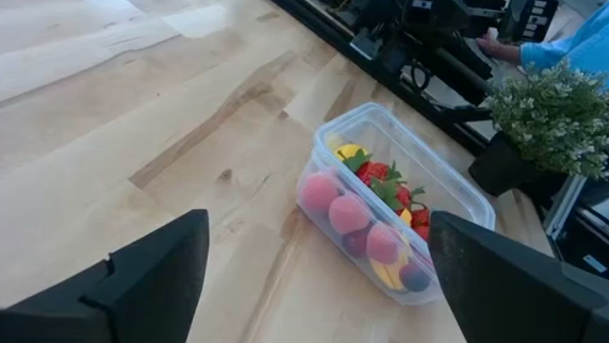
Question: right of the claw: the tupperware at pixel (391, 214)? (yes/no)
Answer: yes

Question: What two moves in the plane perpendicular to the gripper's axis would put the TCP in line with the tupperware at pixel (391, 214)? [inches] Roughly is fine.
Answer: right: 3, down: 4

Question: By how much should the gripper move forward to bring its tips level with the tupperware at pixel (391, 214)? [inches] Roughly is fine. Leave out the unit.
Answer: 7

